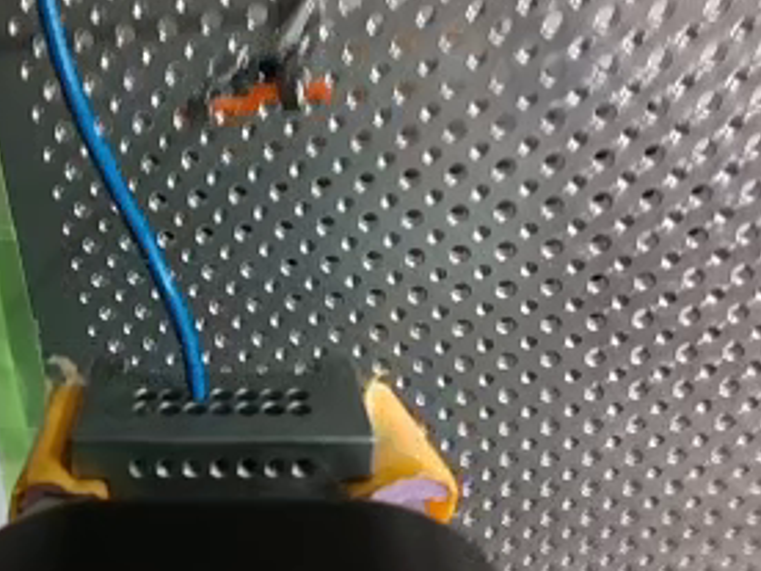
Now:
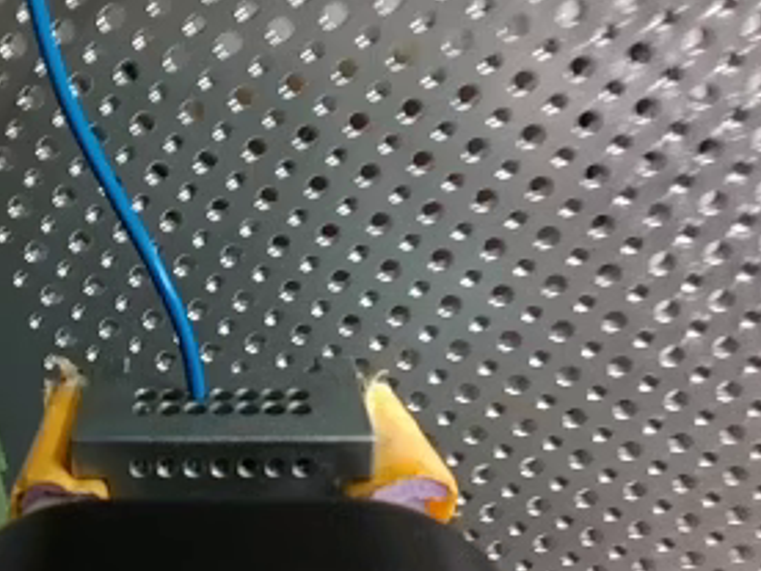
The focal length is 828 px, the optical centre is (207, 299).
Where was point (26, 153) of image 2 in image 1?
[111, 244]
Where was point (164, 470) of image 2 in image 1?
moved
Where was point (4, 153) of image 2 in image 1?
[93, 240]
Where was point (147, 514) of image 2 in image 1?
on the gripper
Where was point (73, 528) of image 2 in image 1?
on the gripper
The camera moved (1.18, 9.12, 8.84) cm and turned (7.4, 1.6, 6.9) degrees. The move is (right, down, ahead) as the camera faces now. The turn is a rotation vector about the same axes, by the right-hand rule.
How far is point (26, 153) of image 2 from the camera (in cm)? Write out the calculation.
Same point in image 1: (111, 244)
Lens distortion: small
Corrected for the turn = (111, 244) rotated by (-7.4, -1.6, -6.9) degrees = (88, 364)
Disparity in y = 364 - 153 = 211 px
Pixels from centre = 364 - 299 = 65 px
Depth = (focal length * move down - pixels from centre * move ahead) / disparity = (828 * 9.12 - 65 * 8.84) / 211 = (7551.36 - 574.6) / 211 = 6976.76 / 211 = 33.1 cm
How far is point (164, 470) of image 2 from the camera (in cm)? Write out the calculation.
Same point in image 1: it moved, so can't triangulate
Depth by eye ~ 12.2 cm
